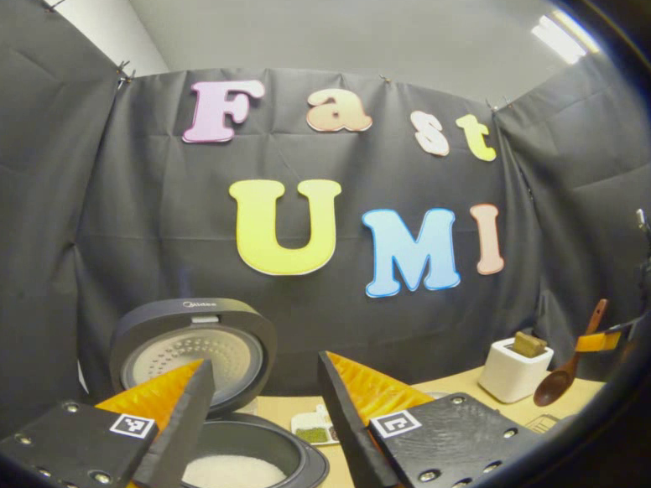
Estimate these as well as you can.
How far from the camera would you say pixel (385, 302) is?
0.860 m from the camera.
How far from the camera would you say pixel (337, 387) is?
0.123 m from the camera.
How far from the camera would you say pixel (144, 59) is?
1.545 m from the camera.
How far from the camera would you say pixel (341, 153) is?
0.920 m from the camera.
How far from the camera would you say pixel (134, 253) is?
0.692 m from the camera.
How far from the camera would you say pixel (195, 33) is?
1.681 m from the camera.
